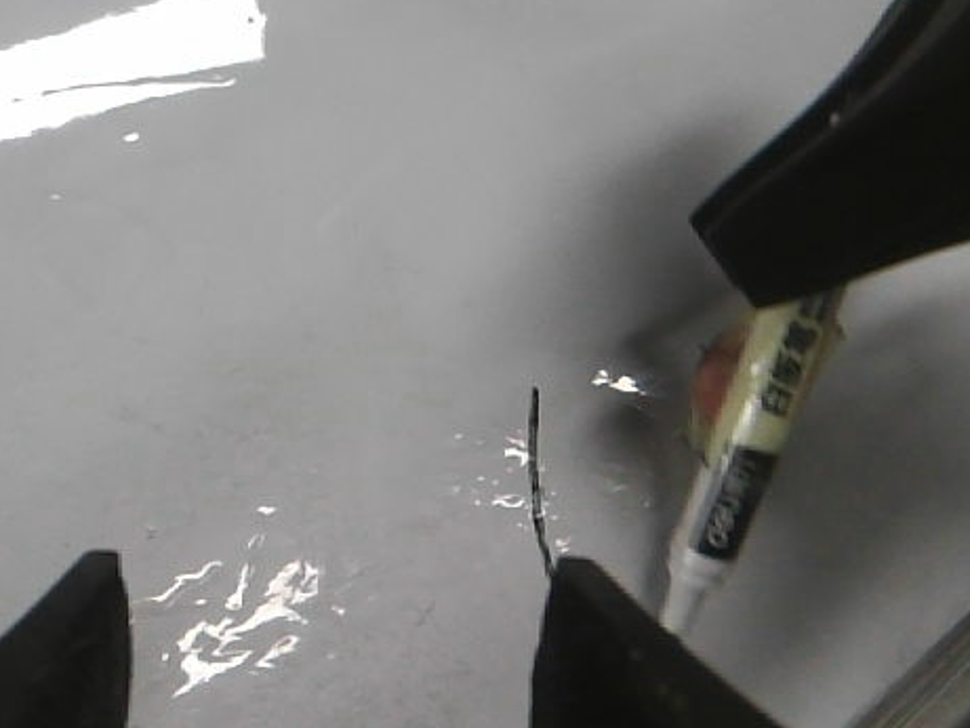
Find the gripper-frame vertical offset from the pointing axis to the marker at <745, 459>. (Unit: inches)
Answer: 1.2 in down.
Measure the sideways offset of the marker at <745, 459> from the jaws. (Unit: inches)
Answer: 3.5 in to the right.
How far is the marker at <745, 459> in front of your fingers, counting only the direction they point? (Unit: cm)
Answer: Roughly 9.9 cm.
